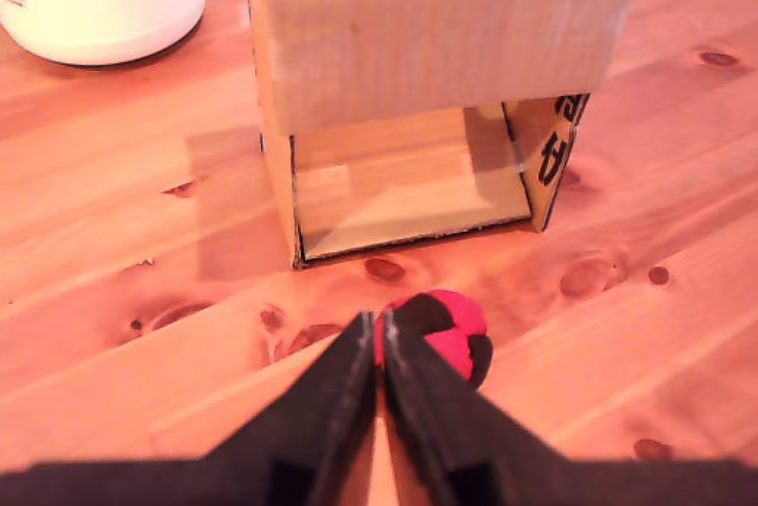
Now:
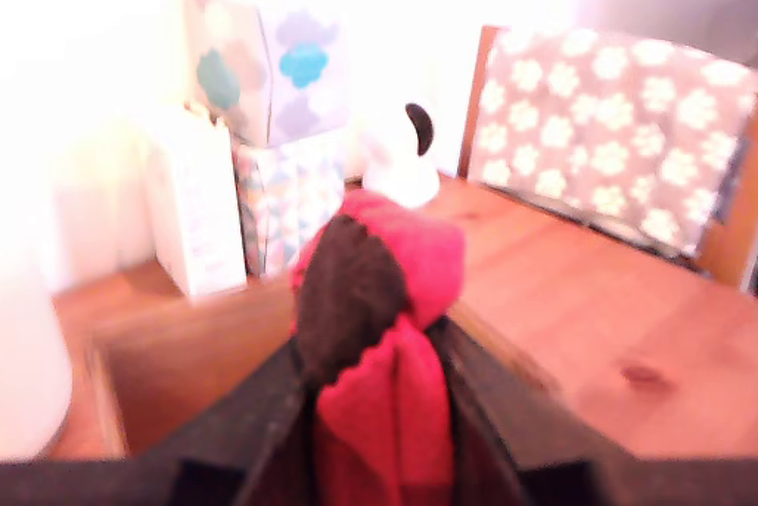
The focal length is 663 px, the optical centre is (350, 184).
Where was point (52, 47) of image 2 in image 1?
out of view
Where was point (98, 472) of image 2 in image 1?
on the gripper
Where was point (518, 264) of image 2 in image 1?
out of view
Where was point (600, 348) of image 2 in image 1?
[686, 34]
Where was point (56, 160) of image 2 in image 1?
out of view
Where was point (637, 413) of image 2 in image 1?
[703, 85]
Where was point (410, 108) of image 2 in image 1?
out of view
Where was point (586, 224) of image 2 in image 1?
out of view
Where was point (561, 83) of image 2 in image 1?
out of view
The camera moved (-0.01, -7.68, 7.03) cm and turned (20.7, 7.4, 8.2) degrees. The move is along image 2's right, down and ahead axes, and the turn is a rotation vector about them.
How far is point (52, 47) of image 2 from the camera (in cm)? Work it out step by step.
In image 1: out of view, so can't triangulate
Estimated depth: about 54.0 cm
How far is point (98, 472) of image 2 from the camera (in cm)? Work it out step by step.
In image 1: it moves with the camera, so can't triangulate
Estimated depth: about 5.5 cm
